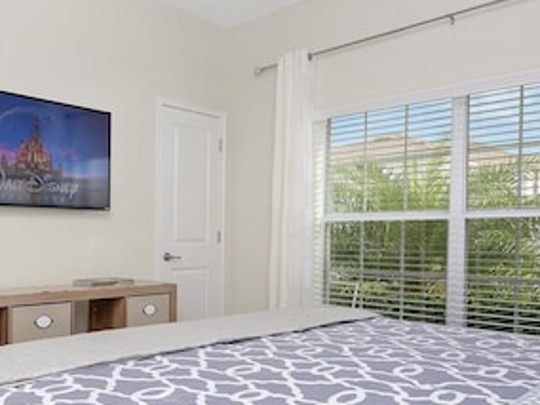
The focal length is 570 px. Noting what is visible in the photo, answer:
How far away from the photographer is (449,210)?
137 inches

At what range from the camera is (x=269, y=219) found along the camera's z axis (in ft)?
13.9

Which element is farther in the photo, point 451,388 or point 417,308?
point 417,308

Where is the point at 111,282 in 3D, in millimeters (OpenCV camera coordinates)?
(-962, 481, 3341)

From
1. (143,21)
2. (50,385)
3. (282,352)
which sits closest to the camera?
(50,385)

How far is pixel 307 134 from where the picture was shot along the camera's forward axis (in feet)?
12.9

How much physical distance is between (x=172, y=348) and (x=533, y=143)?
7.79 feet

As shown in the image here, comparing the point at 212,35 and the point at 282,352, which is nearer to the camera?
the point at 282,352

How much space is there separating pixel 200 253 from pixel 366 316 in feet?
6.37

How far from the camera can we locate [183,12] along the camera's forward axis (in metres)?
4.23

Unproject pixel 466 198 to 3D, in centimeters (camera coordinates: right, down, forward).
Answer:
(110, -2, 344)

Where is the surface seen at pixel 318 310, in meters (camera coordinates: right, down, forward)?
(0.21, 0.50, 2.66)

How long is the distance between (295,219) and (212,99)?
4.11 ft

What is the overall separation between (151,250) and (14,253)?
102 centimetres

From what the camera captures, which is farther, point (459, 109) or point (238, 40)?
point (238, 40)

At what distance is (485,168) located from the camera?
339 centimetres

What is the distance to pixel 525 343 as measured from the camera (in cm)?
214

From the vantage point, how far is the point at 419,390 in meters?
1.45

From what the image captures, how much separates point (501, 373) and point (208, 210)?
2.97 meters

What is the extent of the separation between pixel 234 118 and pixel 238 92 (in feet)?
0.68

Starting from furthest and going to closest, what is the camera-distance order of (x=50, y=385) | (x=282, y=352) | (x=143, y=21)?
1. (x=143, y=21)
2. (x=282, y=352)
3. (x=50, y=385)

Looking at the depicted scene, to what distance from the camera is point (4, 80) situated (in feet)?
10.3

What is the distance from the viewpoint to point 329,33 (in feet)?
13.0
